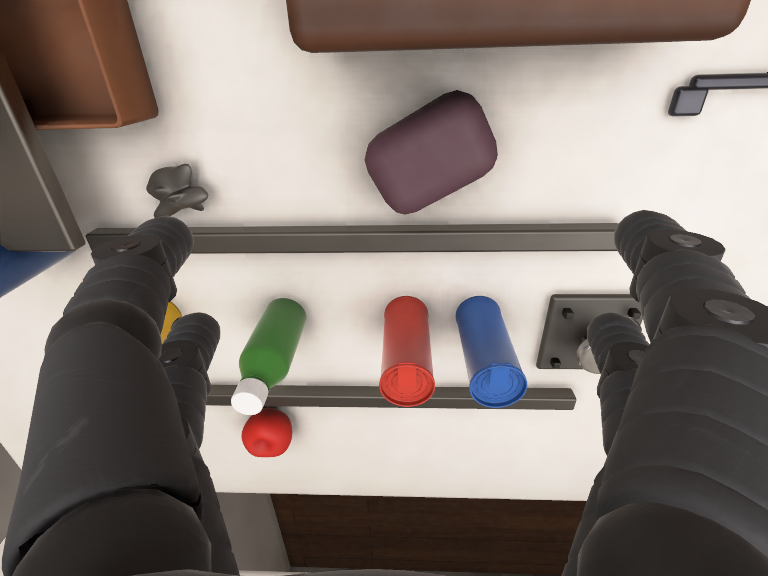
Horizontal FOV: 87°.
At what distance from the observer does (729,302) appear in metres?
0.072

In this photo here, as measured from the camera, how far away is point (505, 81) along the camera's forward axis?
0.955 feet

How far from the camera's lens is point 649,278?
0.093 meters

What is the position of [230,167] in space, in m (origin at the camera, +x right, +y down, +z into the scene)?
(-0.126, -0.099, 0.331)

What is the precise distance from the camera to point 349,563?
7.923ft

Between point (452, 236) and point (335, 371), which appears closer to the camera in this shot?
point (452, 236)

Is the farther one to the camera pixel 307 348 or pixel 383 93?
pixel 307 348

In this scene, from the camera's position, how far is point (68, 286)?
39.8 centimetres

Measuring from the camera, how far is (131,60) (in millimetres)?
278

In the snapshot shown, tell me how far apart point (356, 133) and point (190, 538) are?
0.307 meters

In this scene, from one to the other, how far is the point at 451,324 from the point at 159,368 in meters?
0.350

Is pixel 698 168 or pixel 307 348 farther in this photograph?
pixel 307 348

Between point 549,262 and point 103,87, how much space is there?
386 mm

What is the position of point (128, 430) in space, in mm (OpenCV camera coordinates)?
(-33, 18, 52)

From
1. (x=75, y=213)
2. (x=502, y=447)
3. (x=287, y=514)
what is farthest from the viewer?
(x=287, y=514)

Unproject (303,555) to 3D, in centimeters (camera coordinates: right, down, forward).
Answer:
(-47.9, 159.1, 239.0)

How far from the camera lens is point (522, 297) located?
0.382 m

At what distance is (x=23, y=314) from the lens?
0.418 metres

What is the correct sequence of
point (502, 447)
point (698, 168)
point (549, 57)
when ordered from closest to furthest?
1. point (549, 57)
2. point (698, 168)
3. point (502, 447)

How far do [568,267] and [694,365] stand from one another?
1.081 feet

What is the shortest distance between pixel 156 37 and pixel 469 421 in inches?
18.25

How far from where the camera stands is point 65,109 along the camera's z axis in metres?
0.310

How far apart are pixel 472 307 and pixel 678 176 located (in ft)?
0.634
